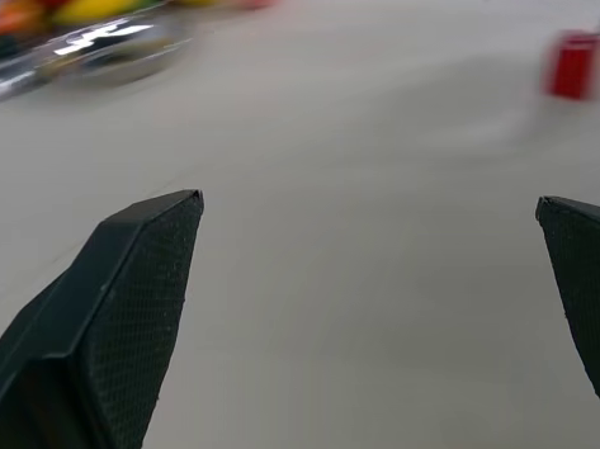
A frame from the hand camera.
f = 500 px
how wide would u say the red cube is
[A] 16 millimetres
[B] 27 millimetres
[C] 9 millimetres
B

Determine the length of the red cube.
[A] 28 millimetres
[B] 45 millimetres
B

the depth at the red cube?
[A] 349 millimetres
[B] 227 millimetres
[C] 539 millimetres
A

